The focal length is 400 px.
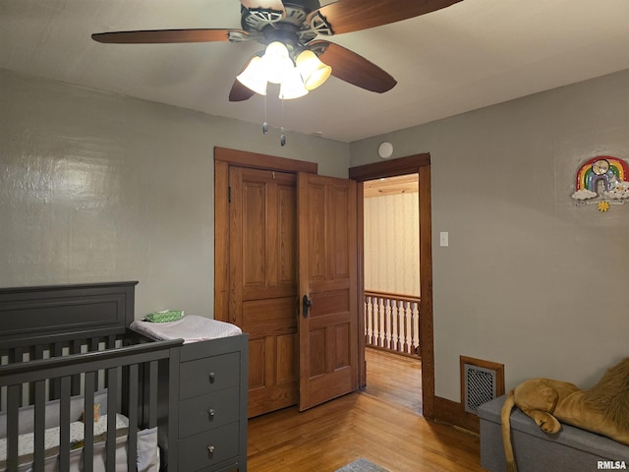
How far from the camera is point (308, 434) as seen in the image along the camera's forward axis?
9.51 feet

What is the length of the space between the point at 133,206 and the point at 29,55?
3.16 ft

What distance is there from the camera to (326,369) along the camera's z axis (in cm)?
354

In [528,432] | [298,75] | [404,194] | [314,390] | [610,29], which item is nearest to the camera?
[298,75]

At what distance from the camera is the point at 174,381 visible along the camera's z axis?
6.78ft

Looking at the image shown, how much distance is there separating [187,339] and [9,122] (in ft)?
5.12

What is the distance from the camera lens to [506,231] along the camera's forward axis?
2764mm

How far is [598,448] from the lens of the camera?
1.94 meters

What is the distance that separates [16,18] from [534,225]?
3.00m

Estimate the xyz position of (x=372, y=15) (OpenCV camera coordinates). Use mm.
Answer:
(187, -704, 1269)

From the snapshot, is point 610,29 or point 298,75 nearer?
point 298,75

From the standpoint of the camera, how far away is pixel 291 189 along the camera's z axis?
138 inches

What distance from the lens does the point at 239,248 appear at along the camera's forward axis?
3.15m

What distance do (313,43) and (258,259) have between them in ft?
6.83

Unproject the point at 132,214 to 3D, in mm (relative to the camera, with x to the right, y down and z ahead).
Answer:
(-1195, -138, 2605)

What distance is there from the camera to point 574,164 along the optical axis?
2.46 metres

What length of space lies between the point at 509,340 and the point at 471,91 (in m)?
1.69

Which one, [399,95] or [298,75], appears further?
[399,95]

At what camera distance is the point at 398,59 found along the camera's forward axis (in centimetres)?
211

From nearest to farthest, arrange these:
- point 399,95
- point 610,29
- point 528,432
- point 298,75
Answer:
1. point 298,75
2. point 610,29
3. point 528,432
4. point 399,95

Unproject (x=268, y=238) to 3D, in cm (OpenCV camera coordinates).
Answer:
(-38, 2, 335)

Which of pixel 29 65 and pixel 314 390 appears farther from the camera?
pixel 314 390

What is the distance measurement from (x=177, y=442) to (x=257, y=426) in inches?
42.0
